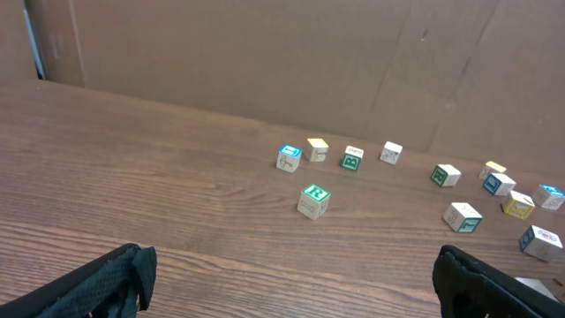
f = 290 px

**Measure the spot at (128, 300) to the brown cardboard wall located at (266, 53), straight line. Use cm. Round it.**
54 cm

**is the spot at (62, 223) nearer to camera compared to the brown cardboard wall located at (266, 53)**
yes

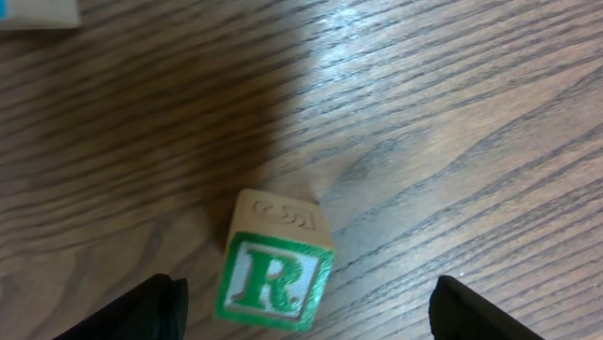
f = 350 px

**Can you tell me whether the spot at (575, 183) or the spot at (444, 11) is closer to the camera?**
the spot at (444, 11)

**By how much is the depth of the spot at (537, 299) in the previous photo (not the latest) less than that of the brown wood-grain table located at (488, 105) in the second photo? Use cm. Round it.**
6 cm

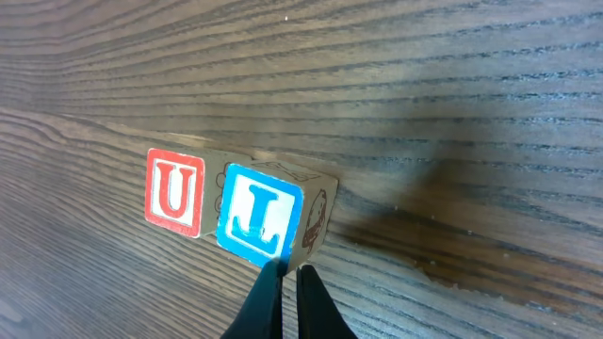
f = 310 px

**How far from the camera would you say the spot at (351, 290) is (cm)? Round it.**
12 cm

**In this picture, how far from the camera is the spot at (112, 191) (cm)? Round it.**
18 cm

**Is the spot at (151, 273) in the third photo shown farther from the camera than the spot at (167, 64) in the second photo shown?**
yes

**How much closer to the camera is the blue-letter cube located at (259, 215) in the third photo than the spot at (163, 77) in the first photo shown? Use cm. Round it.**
51 cm

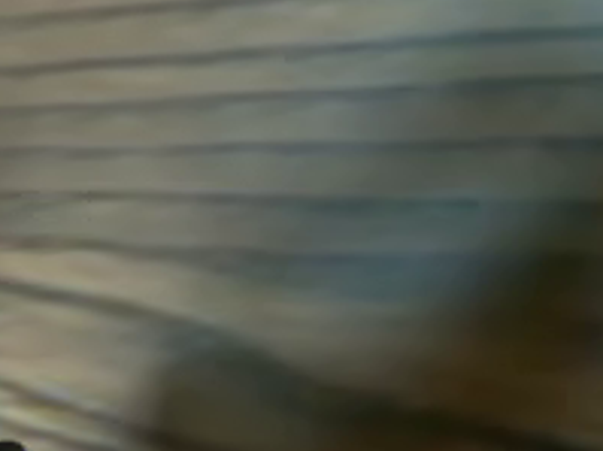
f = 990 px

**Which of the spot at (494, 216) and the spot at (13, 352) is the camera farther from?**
the spot at (13, 352)

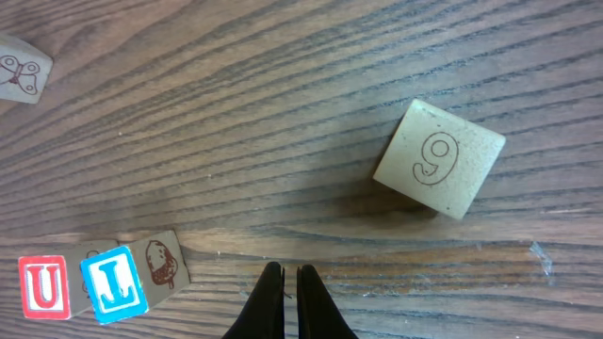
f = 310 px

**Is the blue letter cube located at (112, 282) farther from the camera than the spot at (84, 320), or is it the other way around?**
the spot at (84, 320)

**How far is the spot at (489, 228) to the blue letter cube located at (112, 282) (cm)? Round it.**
16 cm

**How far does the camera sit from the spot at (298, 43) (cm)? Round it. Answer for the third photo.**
12 cm

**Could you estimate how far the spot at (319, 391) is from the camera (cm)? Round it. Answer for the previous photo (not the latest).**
13 cm

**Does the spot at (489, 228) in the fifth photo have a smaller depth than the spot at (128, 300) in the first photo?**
no

